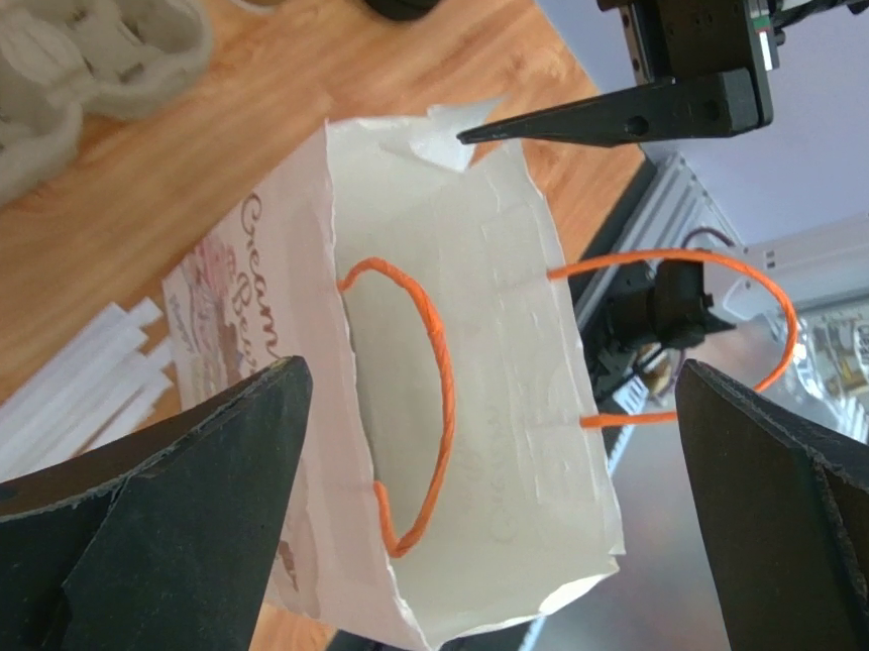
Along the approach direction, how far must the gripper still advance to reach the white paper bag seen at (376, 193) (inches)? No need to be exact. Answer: 8 inches.
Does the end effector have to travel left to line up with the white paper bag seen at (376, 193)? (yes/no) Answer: Yes.
